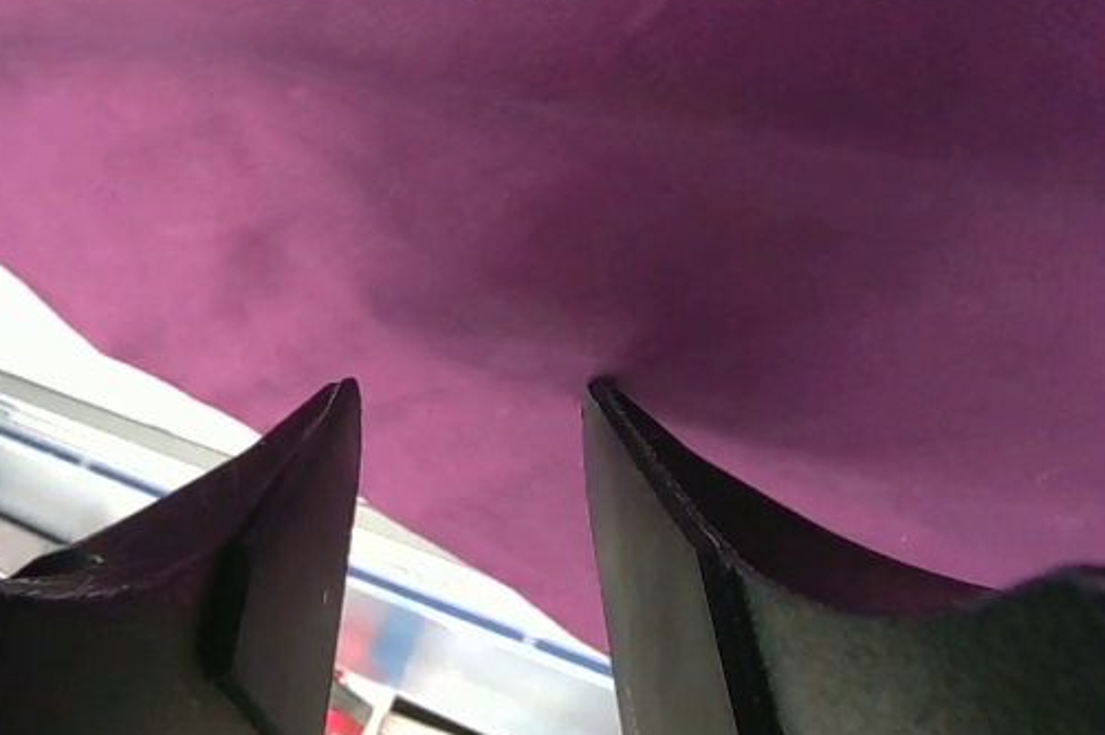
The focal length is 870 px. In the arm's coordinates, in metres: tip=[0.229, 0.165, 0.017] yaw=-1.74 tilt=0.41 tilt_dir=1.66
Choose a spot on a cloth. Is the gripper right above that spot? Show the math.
Cloth: pixel (727, 86)
Where the gripper would land: (490, 358)
Offset right in the picture ≈ 0.026 m
Offset up in the picture ≈ 0.075 m
Picture right, in the arm's axes = (cos(yaw), sin(yaw)) = (cos(-1.74), sin(-1.74)) = (-0.168, -0.986)
Picture up, in the arm's axes = (-sin(yaw), cos(yaw)) = (0.986, -0.168)
Move = offset right × picture right + offset up × picture up = 0.026 × (-0.168, -0.986) + 0.075 × (0.986, -0.168) = (0.070, -0.038) m
New position = tip + move = (0.229, 0.165) + (0.070, -0.038) = (0.299, 0.127) m
Length of the move = √(0.070² + (-0.038)²) = 0.080 m
Lined up (within 0.02 m)? 0.080 ≥ 0.02, so no
